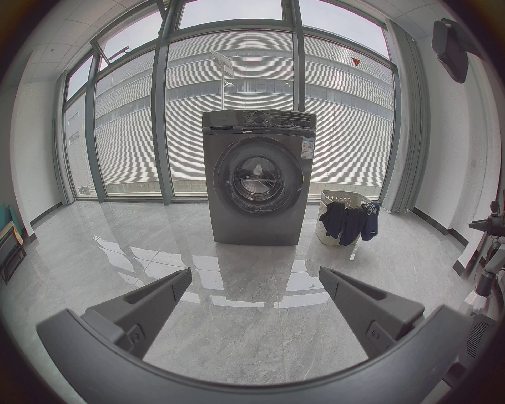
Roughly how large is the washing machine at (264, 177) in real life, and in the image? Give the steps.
Physical size ≈ 58.1 cm
Endpoints: (205, 176), (310, 179)
Size in the image = √((310 - 205)² + (179 - 176)²) = 105 px
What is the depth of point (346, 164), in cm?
144.3
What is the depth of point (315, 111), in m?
1.215
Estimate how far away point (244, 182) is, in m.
0.756
